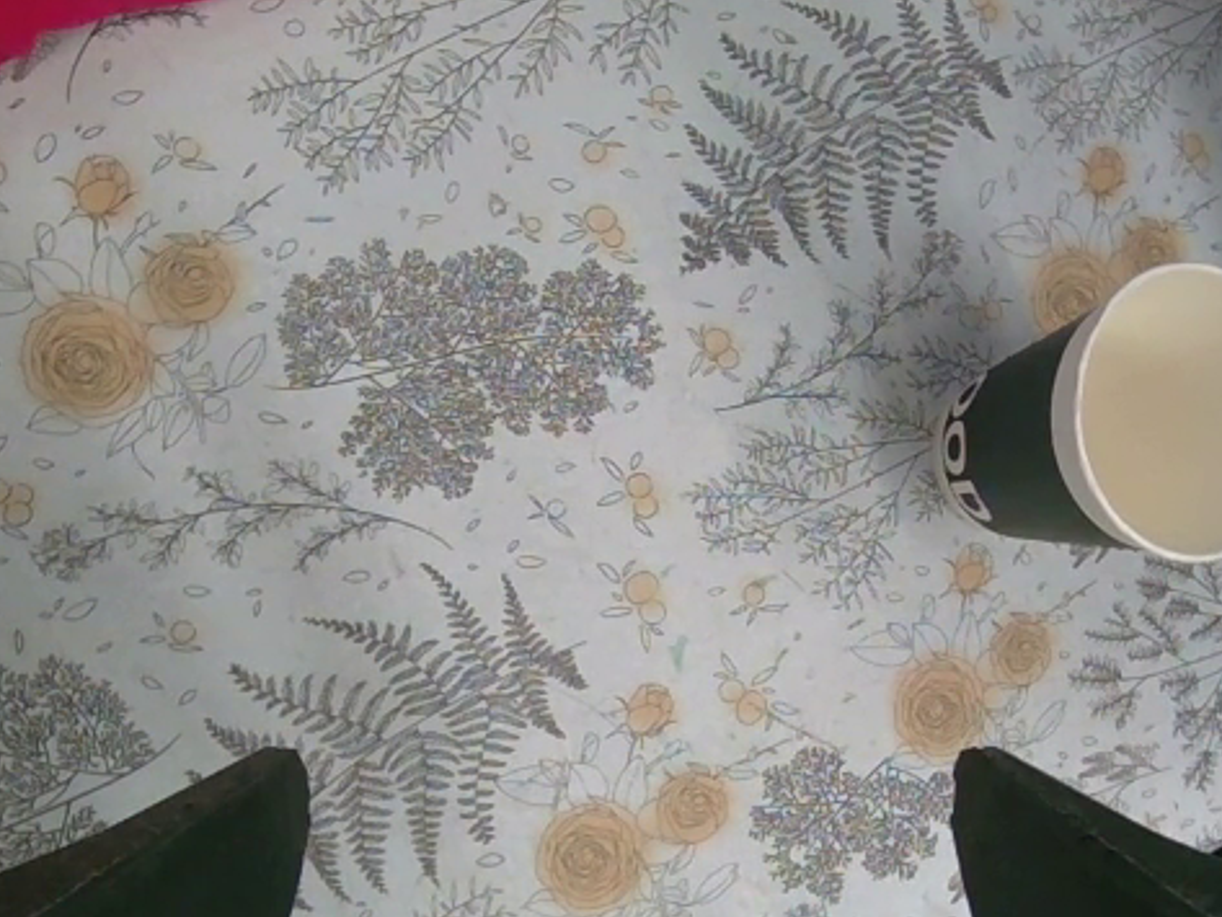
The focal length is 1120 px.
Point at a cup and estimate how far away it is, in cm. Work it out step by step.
Location: (1127, 440)
Edge pixels: (1067, 326), (1215, 560)
Span in pixels = sqrt((1215 - 1067)^2 + (560 - 326)^2) = 277 px
True span ≈ 8.6 cm
Depth = focal length * true span / span in pixels = 1120 * 8.6 / 277 = 34.8 cm
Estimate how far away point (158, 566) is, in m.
0.364
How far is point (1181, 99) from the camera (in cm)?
45.7
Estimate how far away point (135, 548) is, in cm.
36.2
